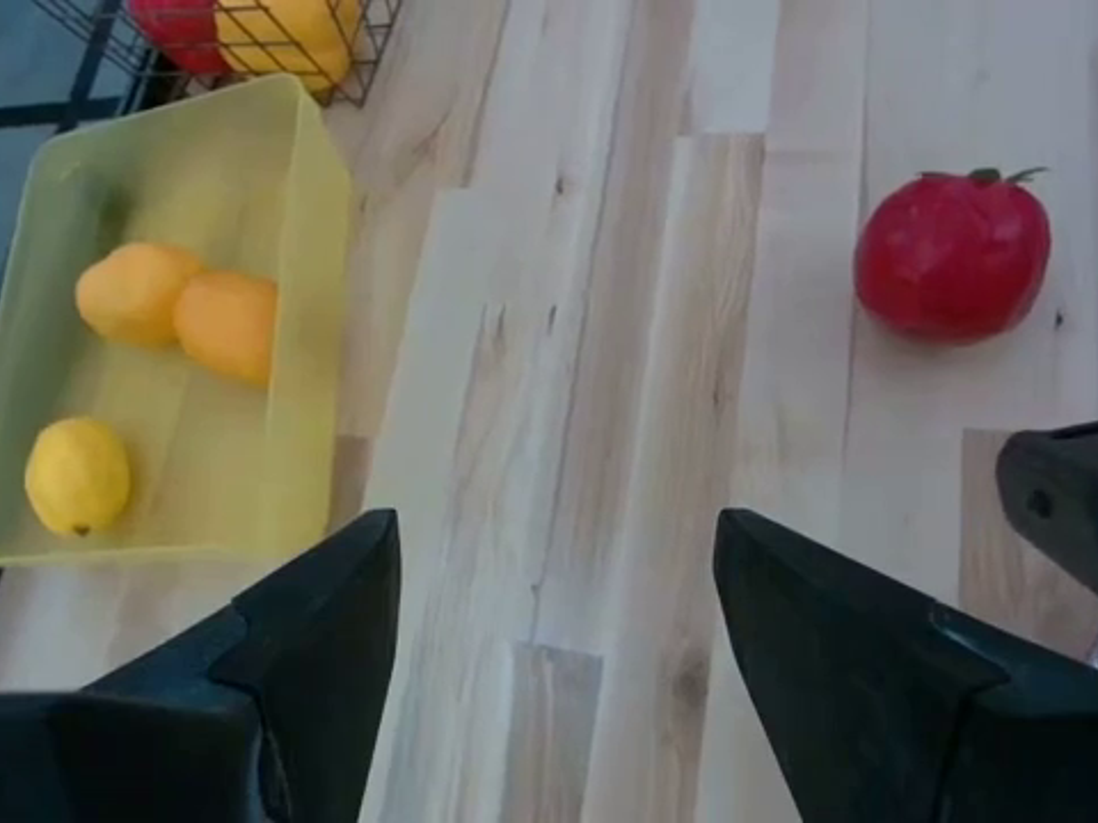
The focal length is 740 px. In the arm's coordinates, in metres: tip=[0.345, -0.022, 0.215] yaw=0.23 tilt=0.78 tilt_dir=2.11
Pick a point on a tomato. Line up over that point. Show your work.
Tomato: at (952, 252)
Where the gripper would land: (670, 656)
Error right in the picture ≈ 0.115 m
Error up in the picture ≈ 0.129 m
Picture right, in the arm's axes = (cos(yaw), sin(yaw)) = (cos(0.23), sin(0.23)) = (0.974, 0.228)
Picture up, in the arm's axes = (-sin(yaw), cos(yaw)) = (-0.228, 0.974)
Move = error right × picture right + error up × picture up = 0.115 × (0.974, 0.228) + 0.129 × (-0.228, 0.974) = (0.083, 0.152) m
Goal = tip + move = (0.345, -0.022) + (0.083, 0.152) = (0.428, 0.130) m
Length of the move = √(0.083² + 0.152²) = 0.173 m
Lined up to begin with (within 0.02 m)? 0.173 ≥ 0.02, so no
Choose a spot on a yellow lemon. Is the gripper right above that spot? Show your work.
Yellow lemon: at (78, 469)
Where the gripper would land: (670, 656)
Error right in the picture ≈ -0.294 m
Error up in the picture ≈ 0.098 m
Picture right, in the arm's axes = (cos(yaw), sin(yaw)) = (cos(0.23), sin(0.23)) = (0.974, 0.228)
Picture up, in the arm's axes = (-sin(yaw), cos(yaw)) = (-0.228, 0.974)
Move = error right × picture right + error up × picture up = -0.294 × (0.974, 0.228) + 0.098 × (-0.228, 0.974) = (-0.309, 0.028) m
Goal = tip + move = (0.345, -0.022) + (-0.309, 0.028) = (0.036, 0.006) m
Length of the move = √((-0.309)² + 0.028²) = 0.310 m
Lined up (within 0.02 m)? 0.310 ≥ 0.02, so no
